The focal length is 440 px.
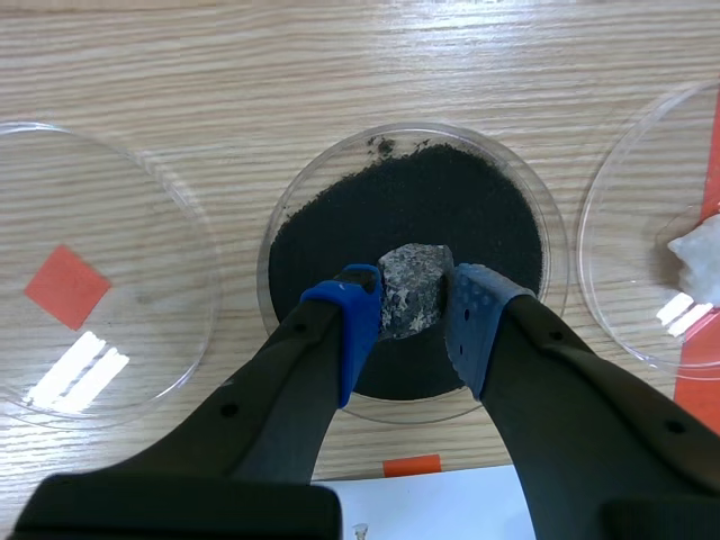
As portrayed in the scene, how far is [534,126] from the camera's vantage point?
0.133m

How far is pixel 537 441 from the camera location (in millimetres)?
100

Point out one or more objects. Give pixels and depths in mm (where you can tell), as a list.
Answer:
- grey mineral chunk (412,289): 144 mm
- clear petri dish (537,186)
- black iron filings (405,219): 136 mm

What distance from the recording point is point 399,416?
157 millimetres

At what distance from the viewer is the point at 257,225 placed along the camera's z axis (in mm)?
136

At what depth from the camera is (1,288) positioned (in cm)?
13.7

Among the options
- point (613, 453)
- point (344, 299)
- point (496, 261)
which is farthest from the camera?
point (496, 261)

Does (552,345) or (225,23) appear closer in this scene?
(552,345)

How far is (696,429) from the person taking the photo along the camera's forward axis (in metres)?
0.071

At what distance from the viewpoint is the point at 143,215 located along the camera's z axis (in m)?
0.134

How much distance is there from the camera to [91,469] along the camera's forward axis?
0.156m

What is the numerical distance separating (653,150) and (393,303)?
0.310 feet

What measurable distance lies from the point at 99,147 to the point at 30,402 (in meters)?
0.089

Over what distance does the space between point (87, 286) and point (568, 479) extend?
0.143m

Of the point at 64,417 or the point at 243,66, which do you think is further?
the point at 64,417

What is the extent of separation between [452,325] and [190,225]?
0.088 metres

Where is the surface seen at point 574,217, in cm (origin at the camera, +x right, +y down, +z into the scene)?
(6.7, -1.9, 14.1)

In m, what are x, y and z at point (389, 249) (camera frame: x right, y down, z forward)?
(0.008, -0.009, 0.138)
